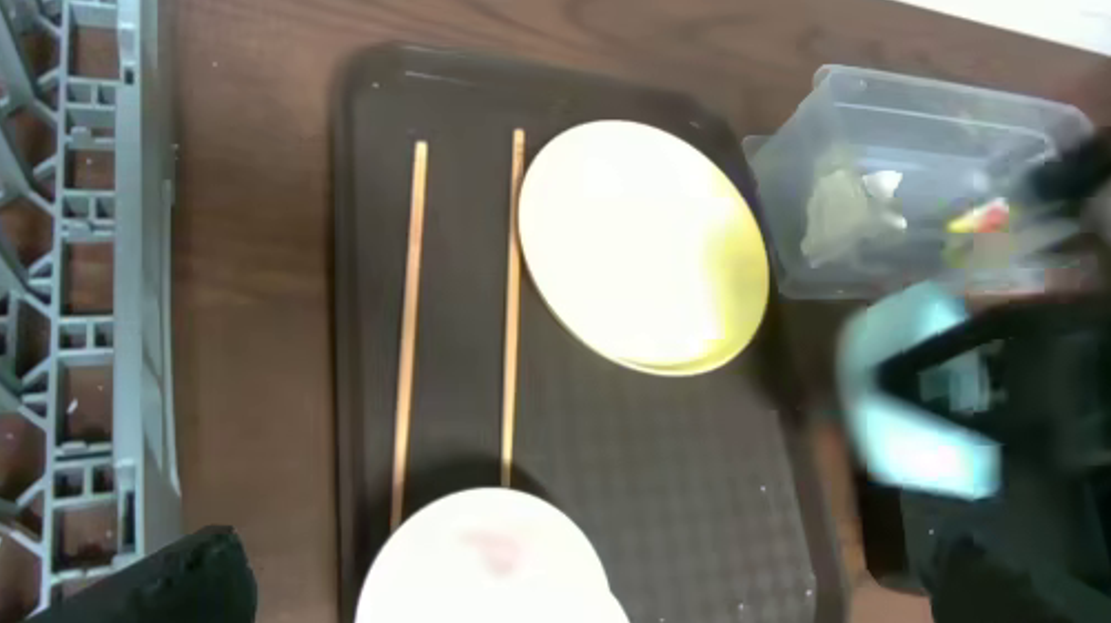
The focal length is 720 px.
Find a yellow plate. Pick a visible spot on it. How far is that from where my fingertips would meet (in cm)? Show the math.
Where the fingertips would meet: at (581, 569), depth ~ 9.5 cm
Yellow plate: at (639, 233), depth ~ 49.3 cm
Forward = object depth - fingertip depth = 49.3 - 9.5 = 39.8 cm
Right of the fingertips ~ 3.6 cm
Down from the fingertips ~ -8.8 cm
Distance = sqrt(forward**2 + right**2 + down**2) = sqrt(39.8**2 + 3.6**2 + (-8.8)**2) = 40.9 cm
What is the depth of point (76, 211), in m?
0.344
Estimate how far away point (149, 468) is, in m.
0.259
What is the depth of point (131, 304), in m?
0.261
